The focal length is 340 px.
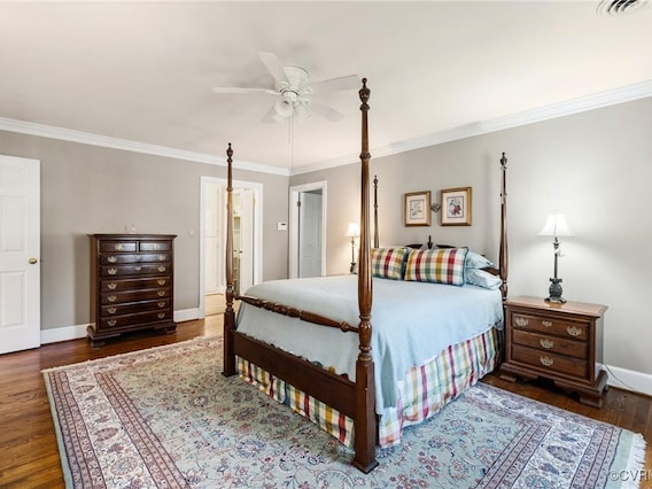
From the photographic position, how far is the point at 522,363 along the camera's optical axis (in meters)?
2.90

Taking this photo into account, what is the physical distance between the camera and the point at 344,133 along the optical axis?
12.7 feet

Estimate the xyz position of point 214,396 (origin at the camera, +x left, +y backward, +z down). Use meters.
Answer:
(0.85, -2.53, 1.15)

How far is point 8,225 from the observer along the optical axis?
11.0 ft

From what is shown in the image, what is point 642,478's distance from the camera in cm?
178

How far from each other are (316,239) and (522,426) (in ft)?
14.6

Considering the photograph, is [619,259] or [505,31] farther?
[619,259]

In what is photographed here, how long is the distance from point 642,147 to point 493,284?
59.7 inches

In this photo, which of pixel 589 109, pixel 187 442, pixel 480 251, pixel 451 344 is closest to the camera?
pixel 187 442

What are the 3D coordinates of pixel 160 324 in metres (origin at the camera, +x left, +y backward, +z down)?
(2.04, -4.08, 0.98)

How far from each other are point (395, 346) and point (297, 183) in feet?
14.0

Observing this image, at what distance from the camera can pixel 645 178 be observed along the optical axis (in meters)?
2.73

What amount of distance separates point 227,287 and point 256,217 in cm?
276

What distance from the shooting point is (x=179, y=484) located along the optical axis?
163 centimetres

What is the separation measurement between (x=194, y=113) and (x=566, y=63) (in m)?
3.02

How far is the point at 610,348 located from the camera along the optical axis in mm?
2949

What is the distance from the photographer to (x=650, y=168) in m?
2.71

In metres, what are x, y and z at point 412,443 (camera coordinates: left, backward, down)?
(-0.51, -2.02, 1.18)

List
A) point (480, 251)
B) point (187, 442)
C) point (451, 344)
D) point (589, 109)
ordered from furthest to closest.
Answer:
1. point (480, 251)
2. point (589, 109)
3. point (451, 344)
4. point (187, 442)

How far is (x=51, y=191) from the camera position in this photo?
3704mm

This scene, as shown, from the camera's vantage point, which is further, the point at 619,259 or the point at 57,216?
the point at 57,216

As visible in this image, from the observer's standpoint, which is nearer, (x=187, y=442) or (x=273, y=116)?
(x=187, y=442)

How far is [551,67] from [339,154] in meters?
2.78
